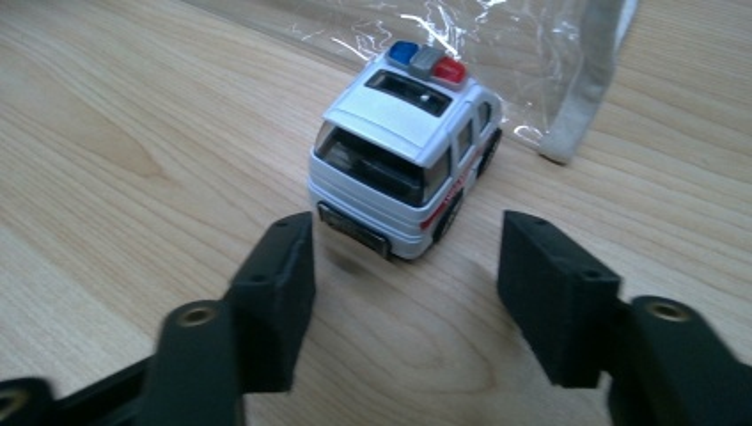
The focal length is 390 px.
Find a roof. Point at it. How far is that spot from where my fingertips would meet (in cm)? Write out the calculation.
Where the fingertips would meet: at (405, 235), depth ≈ 11.2 cm
Roof: at (403, 151), depth ≈ 9.3 cm
Forward = object depth − fingertip depth = 9.3 − 11.2 = -1.9 cm
Right of the fingertips ≈ -0.2 cm
Down from the fingertips ≈ -2.1 cm
Total distance = √(forward² + right² + down²) = √((-1.9)² + (-0.2)² + (-2.1)²) = 2.8 cm
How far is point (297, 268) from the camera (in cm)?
7.5
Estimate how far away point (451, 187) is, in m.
0.09
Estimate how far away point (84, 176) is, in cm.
13.0
